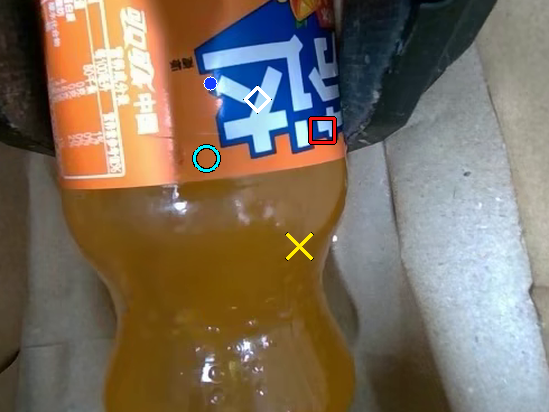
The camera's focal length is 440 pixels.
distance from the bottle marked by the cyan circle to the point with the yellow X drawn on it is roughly 2.5 cm
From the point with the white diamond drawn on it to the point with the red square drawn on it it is 1.4 cm.
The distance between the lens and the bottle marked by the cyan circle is 7.0 cm.
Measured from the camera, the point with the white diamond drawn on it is 7.1 cm away.
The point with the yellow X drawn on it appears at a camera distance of 8.3 cm.
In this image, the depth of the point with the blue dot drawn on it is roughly 6.8 cm.
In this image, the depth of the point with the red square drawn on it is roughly 7.8 cm.
